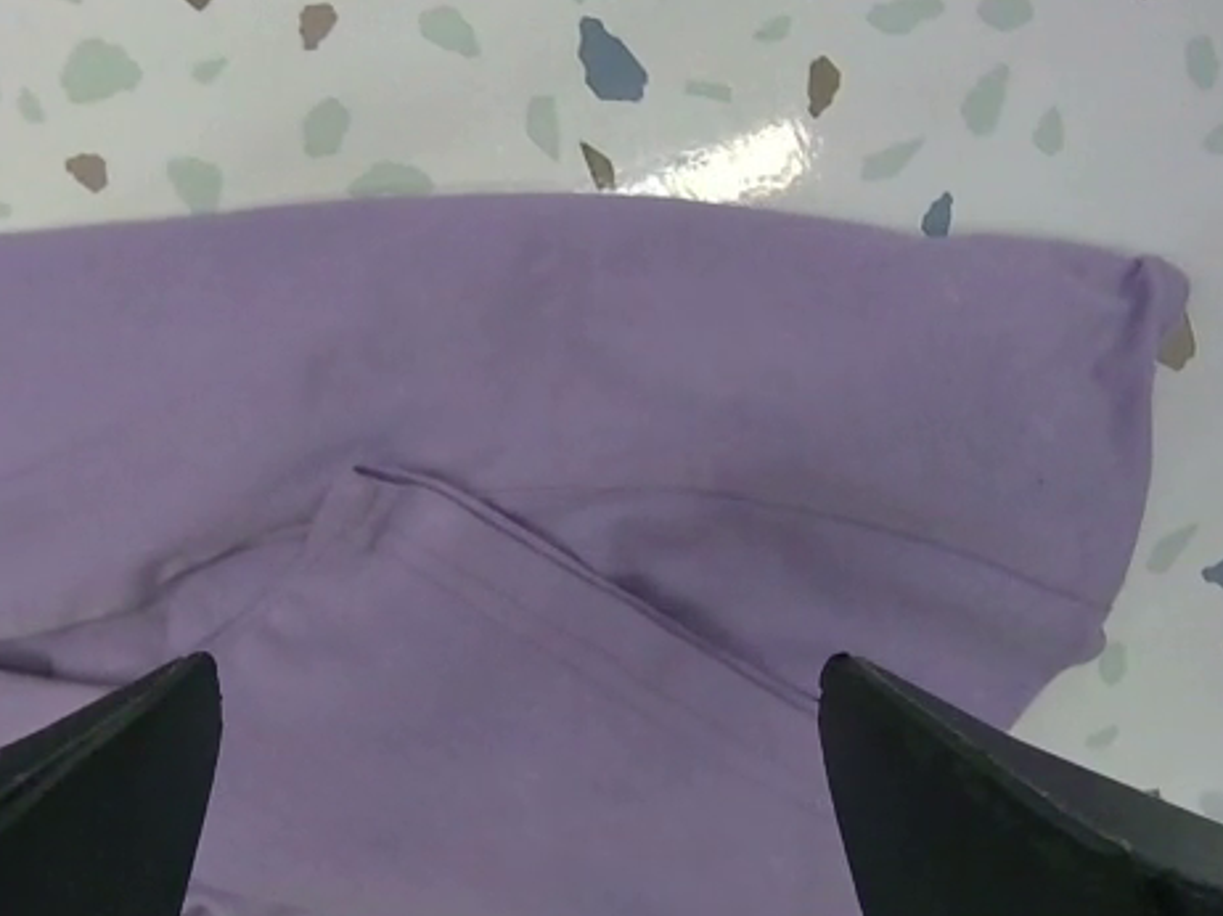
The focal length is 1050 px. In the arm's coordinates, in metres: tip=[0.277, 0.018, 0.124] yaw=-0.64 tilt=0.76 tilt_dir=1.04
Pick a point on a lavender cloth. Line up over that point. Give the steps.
Lavender cloth: at (520, 496)
Going straight down, the gripper lands at: (567, 577)
Offset right in the image ≈ -0.012 m
Offset up in the image ≈ 0.020 m
Image right, in the arm's axes = (cos(yaw), sin(yaw)) = (cos(-0.64), sin(-0.64)) = (0.802, -0.597)
Image up, in the arm's axes = (-sin(yaw), cos(yaw)) = (0.597, 0.802)
Move = offset right × image right + offset up × image up = -0.012 × (0.802, -0.597) + 0.020 × (0.597, 0.802) = (0.002, 0.023) m
New position = tip + move = (0.277, 0.018) + (0.002, 0.023) = (0.279, 0.041) m
Length of the move = √(0.002² + 0.023²) = 0.023 m
Already lined up (within 0.02 m)? 0.023 ≥ 0.02, so no
